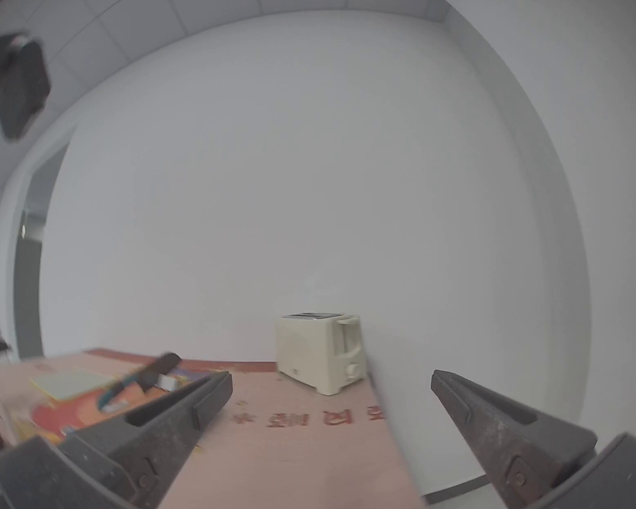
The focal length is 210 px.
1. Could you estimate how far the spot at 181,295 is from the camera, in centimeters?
approx. 70.4 centimeters
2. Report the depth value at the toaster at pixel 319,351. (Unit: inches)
approx. 16.6 inches
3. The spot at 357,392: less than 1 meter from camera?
yep
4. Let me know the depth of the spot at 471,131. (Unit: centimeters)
approx. 73.4 centimeters
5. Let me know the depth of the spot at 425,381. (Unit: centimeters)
approx. 59.2 centimeters
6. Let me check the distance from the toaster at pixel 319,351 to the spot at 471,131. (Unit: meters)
approx. 1.058 meters
